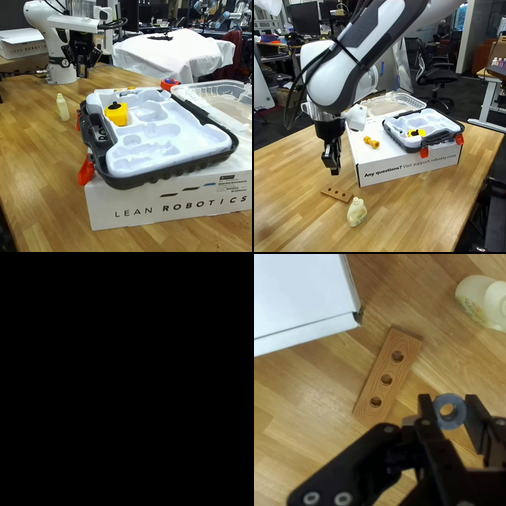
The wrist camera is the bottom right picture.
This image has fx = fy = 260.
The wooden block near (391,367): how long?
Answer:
12.4 centimetres
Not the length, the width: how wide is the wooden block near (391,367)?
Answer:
4.1 centimetres
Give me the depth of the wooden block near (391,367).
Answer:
29.6 centimetres
